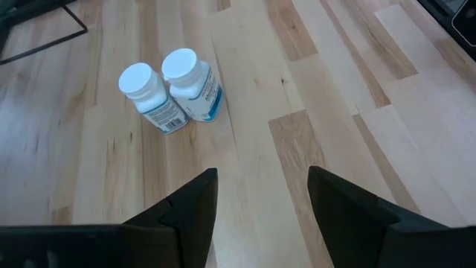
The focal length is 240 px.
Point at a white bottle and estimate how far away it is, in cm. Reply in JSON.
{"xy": [141, 84], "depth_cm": 24.4}
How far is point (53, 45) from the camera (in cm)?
47.0
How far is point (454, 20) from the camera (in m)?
0.264
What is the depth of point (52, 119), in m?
0.376
